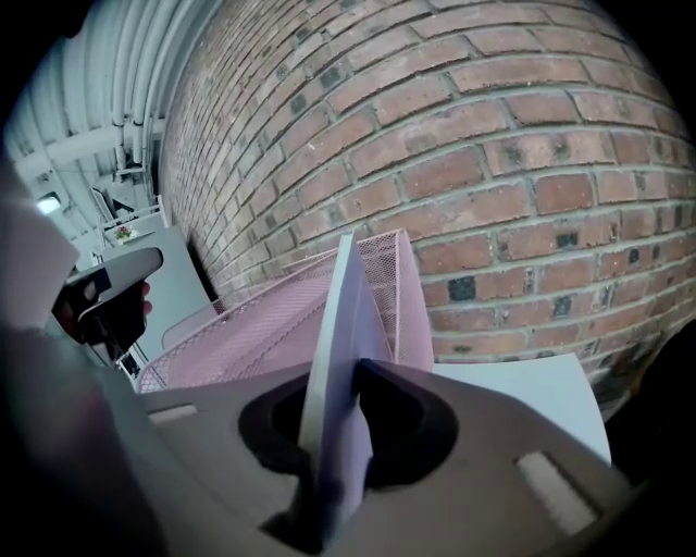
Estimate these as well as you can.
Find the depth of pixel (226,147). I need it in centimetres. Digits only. 34.5
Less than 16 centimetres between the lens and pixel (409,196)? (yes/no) no
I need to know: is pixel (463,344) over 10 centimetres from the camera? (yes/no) yes
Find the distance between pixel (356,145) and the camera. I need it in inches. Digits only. 8.4
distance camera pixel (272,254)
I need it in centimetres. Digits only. 42.3
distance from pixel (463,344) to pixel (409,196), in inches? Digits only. 11.1
